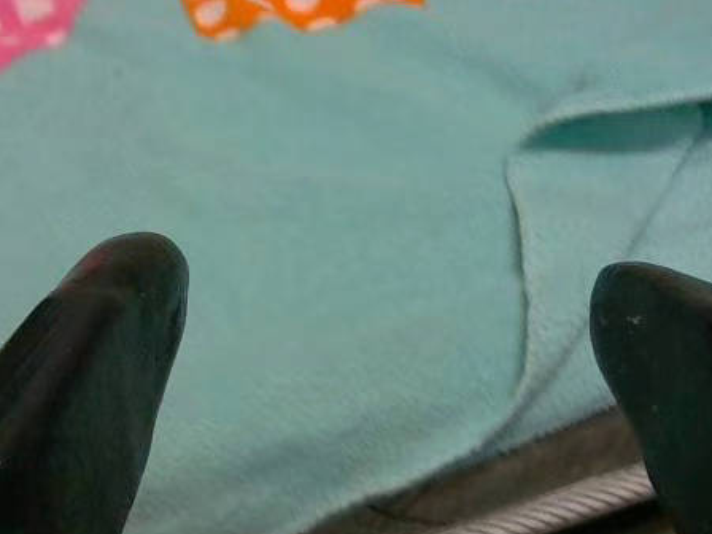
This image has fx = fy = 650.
So is the surface at x=261, y=53 further from the camera than 700mm, would you say? Answer yes or no.
no

Distance, the surface at x=576, y=383 to the surface at x=382, y=91 (millimetres)?
154

Quick one: the surface at x=94, y=143 or the surface at x=576, y=383, which is farther out from the camera?
surface at x=94, y=143

Where along the depth axis is the surface at x=534, y=247, counting from the camera (millimetres)?
239

Say the depth of the surface at x=170, y=162. Give it in millimetres.
257

Where along the depth axis is the surface at x=251, y=359, counting from the camera (millimetres)?
209

does the surface at x=382, y=91 sit further than 590mm away from the lens
Answer yes or no.
no

